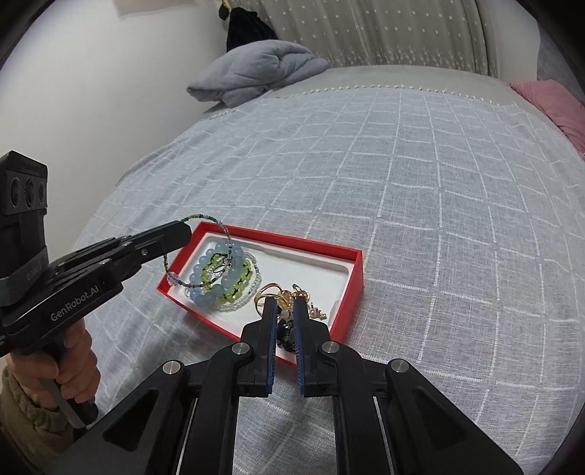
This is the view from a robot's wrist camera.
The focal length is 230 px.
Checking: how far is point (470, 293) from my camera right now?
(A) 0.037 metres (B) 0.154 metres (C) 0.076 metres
(B) 0.154 metres
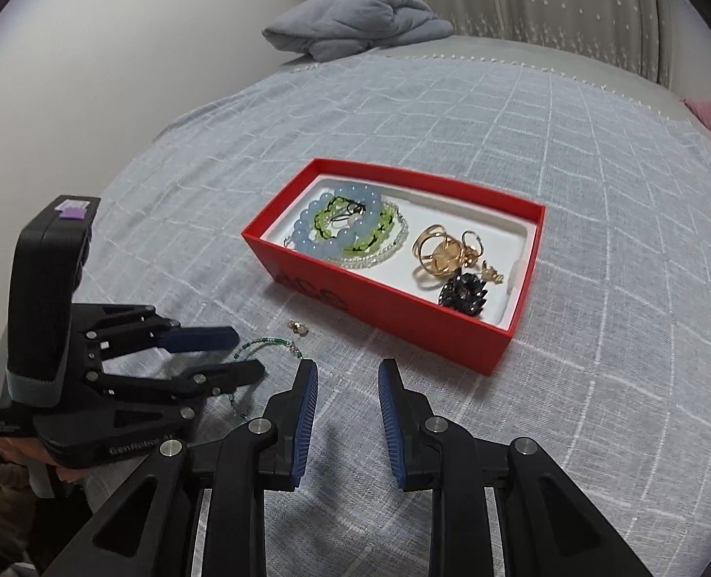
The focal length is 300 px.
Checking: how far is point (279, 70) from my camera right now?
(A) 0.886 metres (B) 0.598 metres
(A) 0.886 metres
